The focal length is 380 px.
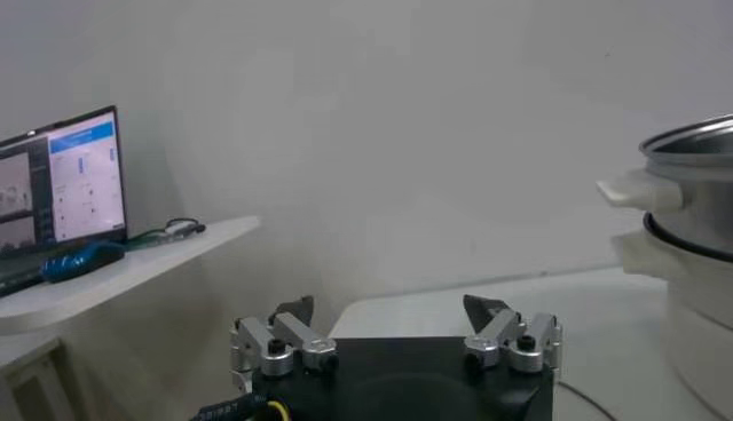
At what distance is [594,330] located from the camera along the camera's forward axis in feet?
1.478

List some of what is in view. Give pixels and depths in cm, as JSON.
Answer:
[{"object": "laptop", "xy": [62, 189], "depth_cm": 70.1}]

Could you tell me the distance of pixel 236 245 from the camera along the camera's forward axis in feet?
2.531

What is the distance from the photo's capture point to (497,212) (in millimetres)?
630

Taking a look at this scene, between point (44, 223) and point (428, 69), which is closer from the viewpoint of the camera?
point (428, 69)

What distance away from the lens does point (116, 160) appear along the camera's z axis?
66.5 cm

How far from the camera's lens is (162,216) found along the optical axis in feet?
2.647

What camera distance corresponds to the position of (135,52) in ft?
2.433

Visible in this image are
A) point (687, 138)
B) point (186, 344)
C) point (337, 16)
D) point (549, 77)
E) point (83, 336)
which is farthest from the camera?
point (83, 336)

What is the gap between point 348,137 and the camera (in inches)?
26.31

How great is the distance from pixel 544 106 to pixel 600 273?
10.82 inches

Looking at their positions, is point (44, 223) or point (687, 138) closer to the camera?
point (687, 138)

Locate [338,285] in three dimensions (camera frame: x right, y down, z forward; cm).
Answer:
(-6.2, 13.9, 73.2)

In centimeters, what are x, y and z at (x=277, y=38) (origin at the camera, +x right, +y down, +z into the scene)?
(-16.4, -31.2, 66.4)

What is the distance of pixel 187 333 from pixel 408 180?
24.30 inches

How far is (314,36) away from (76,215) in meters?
0.545

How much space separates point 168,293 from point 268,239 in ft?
0.972

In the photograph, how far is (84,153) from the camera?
2.265ft
